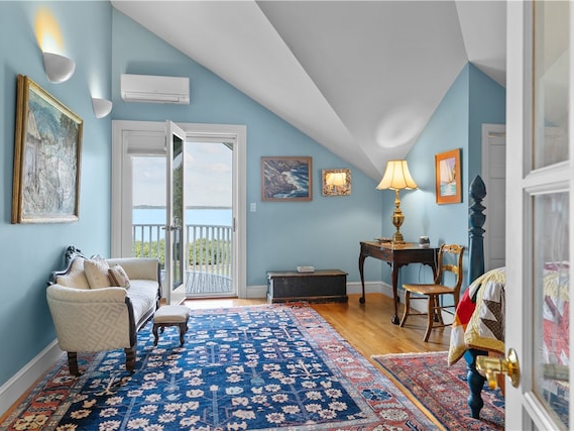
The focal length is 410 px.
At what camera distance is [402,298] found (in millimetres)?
4865

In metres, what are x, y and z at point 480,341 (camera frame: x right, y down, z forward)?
(0.95, 0.62, 2.03)

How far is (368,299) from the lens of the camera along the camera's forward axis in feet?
16.8

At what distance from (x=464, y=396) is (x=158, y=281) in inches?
112

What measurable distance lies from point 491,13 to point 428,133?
1437 mm

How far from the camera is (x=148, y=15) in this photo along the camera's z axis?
4.56m

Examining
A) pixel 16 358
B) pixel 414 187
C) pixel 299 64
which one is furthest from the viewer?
pixel 414 187

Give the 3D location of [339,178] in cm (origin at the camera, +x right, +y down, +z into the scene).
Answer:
(68, -49, 534)

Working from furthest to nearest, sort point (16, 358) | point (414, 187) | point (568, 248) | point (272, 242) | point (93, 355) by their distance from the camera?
point (272, 242) → point (414, 187) → point (93, 355) → point (16, 358) → point (568, 248)

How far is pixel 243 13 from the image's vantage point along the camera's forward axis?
349 cm

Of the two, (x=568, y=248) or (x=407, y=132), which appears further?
(x=407, y=132)

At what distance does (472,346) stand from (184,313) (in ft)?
6.87

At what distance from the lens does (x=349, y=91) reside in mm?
4006

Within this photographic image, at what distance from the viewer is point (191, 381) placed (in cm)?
259

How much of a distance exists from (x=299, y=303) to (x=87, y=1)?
12.5 feet

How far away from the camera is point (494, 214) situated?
3.80m

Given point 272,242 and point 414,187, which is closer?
point 414,187

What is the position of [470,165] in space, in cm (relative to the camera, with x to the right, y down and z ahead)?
(164, -45, 367)

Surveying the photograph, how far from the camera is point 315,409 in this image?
2204 millimetres

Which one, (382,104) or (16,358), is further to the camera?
(382,104)

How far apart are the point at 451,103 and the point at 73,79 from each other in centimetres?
342

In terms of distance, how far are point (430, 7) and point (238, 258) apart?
11.2ft

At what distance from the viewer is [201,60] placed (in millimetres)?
4937
